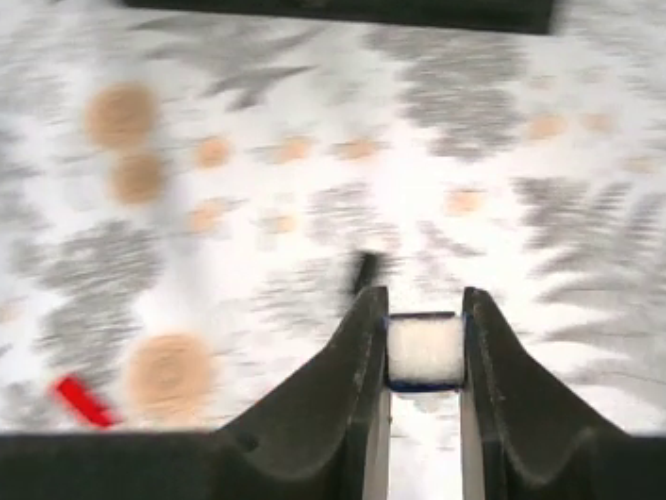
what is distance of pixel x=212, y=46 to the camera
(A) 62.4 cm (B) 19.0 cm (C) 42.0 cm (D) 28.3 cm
(C) 42.0 cm
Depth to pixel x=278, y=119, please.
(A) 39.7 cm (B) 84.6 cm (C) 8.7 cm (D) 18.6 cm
(A) 39.7 cm
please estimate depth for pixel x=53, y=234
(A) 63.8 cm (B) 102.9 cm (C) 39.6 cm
(C) 39.6 cm
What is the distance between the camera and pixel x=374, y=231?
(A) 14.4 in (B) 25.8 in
(A) 14.4 in
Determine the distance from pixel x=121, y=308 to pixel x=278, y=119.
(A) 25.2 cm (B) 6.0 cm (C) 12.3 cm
(C) 12.3 cm
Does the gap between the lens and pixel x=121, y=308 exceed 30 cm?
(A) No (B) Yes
(B) Yes
